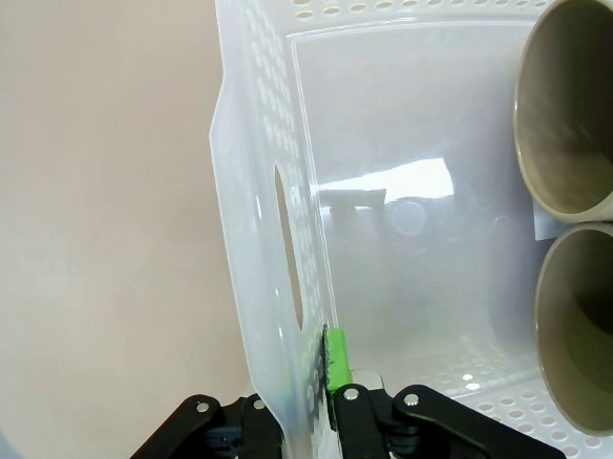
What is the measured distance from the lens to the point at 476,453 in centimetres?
7.3

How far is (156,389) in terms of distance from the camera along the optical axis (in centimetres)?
24.1

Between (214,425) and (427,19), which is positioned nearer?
(214,425)

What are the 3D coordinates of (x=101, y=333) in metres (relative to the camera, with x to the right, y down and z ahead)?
(-0.152, 0.078, 0.247)

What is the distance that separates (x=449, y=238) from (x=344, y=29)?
4.83 inches

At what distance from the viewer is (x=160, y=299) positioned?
233mm

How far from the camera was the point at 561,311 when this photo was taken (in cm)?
17.0

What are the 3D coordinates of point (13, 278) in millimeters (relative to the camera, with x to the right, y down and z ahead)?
(-263, 44, 268)

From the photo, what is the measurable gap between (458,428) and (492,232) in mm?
134

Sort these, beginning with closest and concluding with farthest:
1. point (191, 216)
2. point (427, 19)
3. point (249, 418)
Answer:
point (249, 418) < point (427, 19) < point (191, 216)

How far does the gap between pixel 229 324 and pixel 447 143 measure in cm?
16.2

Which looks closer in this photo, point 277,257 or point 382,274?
point 277,257

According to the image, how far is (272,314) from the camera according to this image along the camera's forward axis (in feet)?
0.31

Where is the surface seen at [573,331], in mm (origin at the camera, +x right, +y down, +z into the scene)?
(148, 56, 169)

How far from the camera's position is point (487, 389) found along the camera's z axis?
0.19 m

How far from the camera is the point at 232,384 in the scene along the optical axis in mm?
226

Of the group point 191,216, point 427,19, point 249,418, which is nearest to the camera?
point 249,418

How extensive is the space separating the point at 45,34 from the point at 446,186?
1.089ft

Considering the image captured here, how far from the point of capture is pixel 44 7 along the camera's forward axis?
23.8cm

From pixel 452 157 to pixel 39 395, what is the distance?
1.305 ft

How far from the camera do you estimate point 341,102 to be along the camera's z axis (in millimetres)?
191

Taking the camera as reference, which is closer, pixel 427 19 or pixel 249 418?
pixel 249 418

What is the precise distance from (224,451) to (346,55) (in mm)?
182
